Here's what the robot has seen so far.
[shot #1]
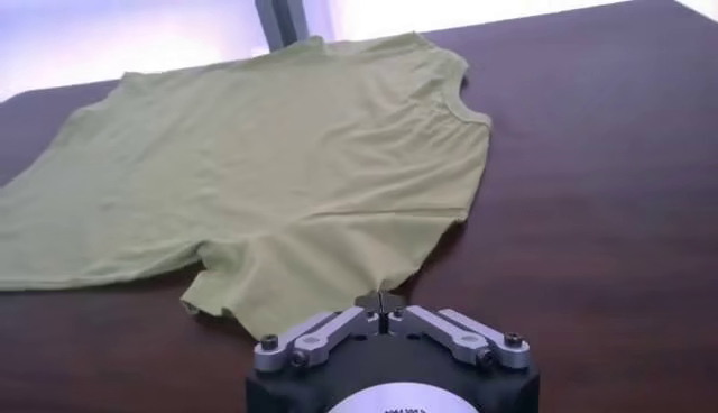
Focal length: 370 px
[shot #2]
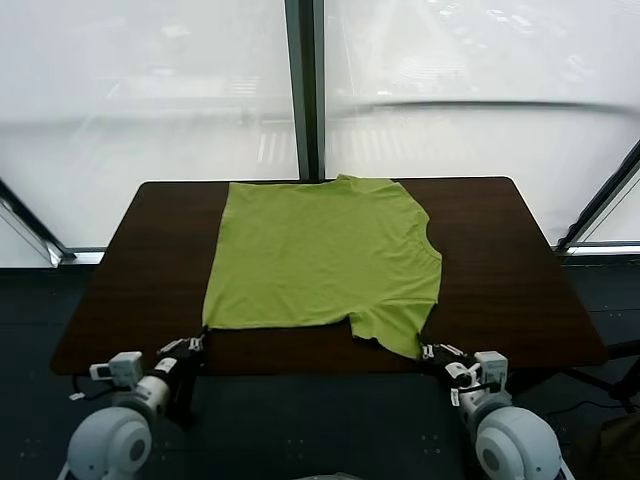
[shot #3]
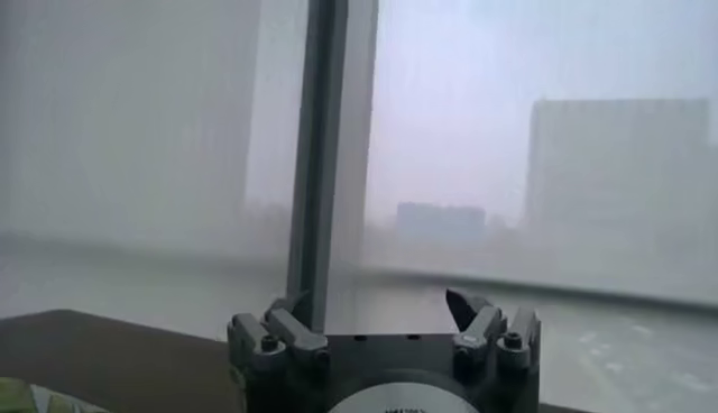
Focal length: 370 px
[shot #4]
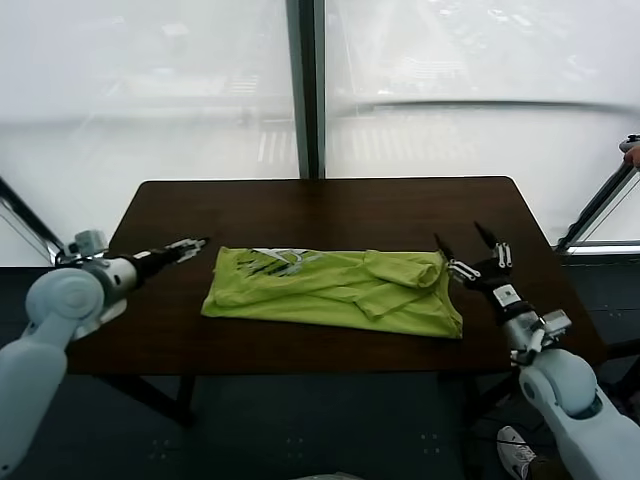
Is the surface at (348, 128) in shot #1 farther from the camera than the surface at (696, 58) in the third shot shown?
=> no
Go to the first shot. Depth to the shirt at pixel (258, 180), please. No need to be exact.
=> 0.40 m
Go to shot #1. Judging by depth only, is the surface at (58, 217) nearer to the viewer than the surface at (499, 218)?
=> no
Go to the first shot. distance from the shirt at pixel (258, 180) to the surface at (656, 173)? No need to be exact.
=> 0.37 m
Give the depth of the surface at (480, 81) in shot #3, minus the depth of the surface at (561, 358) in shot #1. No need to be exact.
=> 0.56 m
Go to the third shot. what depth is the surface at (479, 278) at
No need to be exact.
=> 0.75 m
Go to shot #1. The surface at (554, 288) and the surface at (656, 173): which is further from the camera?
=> the surface at (656, 173)
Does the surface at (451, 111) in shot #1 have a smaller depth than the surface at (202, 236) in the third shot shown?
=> yes
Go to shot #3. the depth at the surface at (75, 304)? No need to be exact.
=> 1.00 m
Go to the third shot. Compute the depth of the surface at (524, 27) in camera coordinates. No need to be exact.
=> 0.74 m
